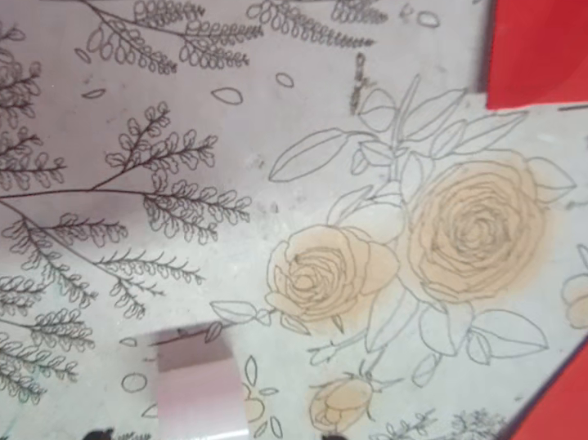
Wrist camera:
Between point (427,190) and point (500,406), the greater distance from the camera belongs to point (500,406).
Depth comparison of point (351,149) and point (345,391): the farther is point (345,391).
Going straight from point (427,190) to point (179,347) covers 6.8cm.
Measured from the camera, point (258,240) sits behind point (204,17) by 2.5cm.
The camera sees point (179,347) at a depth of 13.5cm.
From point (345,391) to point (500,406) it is 4.6cm.
